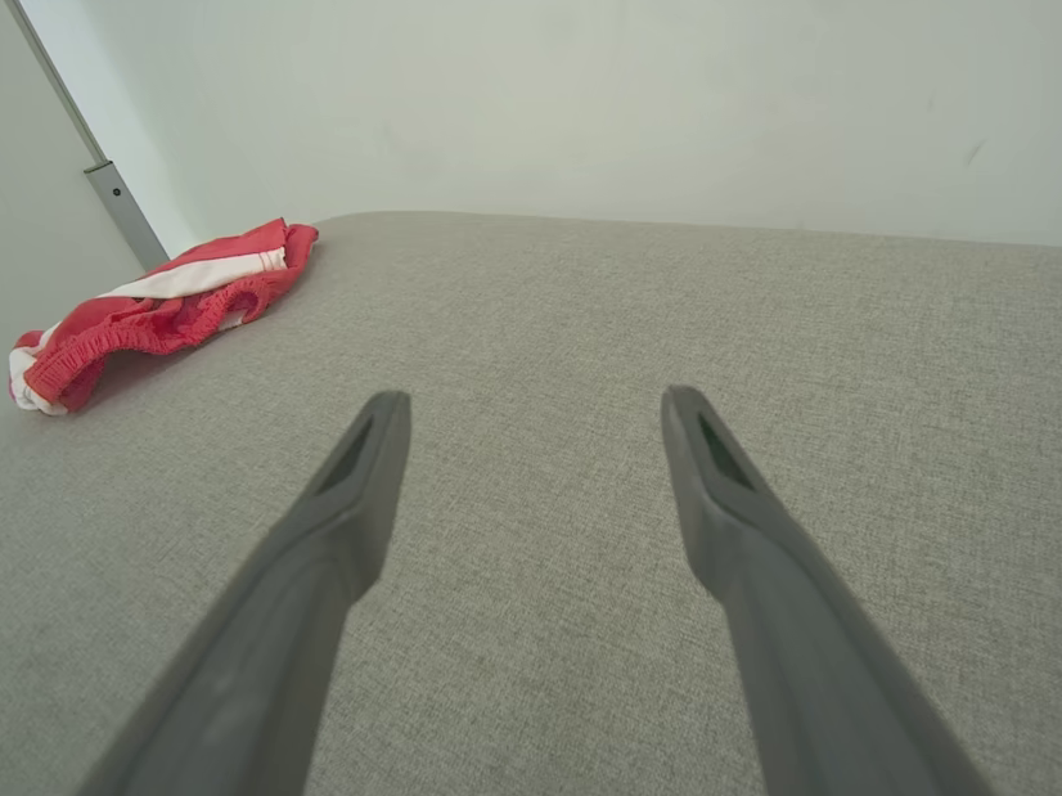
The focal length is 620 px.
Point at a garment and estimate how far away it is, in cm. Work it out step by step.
Pixel: (160, 309)
Endpoints: (10, 392), (318, 235)
Apparent size = sqrt((318 - 10)^2 + (392 - 235)^2) = 346 px
Physical size: about 22.8 cm
Depth = focal length * physical size / apparent size = 620 * 22.8 / 346 = 40.9 cm
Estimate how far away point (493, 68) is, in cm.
60.9
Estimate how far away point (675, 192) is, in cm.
58.2
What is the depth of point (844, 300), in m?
0.299
